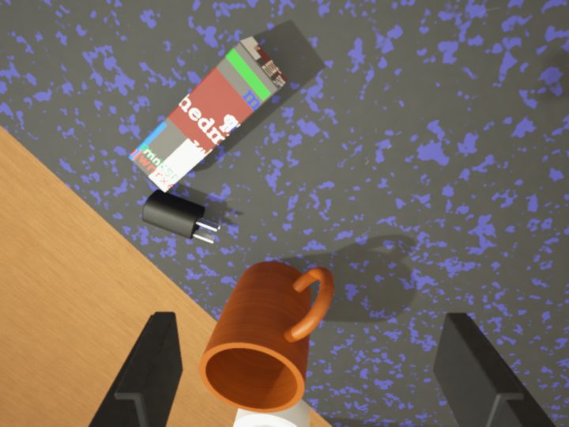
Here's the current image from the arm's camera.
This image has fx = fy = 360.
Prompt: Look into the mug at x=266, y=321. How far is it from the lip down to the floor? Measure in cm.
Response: About 8.6 cm.

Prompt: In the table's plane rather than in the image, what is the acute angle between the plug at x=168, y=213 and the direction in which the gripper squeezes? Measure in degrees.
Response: About 19°.

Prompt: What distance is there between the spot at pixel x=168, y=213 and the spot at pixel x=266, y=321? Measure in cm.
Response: About 11.1 cm.

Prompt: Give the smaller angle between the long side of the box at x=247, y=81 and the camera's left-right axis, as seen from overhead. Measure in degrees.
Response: About 41°.

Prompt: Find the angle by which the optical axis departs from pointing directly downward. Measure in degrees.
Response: About 32°.

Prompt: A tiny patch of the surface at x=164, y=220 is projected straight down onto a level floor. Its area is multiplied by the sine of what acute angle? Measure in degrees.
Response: About 89°.

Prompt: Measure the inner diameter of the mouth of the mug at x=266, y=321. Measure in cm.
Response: About 6.7 cm.

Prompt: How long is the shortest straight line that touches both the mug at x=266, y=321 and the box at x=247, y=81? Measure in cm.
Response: About 9.7 cm.

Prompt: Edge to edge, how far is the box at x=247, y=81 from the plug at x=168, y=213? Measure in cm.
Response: About 1.7 cm.

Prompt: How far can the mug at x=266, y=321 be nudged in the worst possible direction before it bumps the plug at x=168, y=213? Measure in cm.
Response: About 4.2 cm.

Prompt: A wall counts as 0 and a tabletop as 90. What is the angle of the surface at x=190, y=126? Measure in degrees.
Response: About 90°.

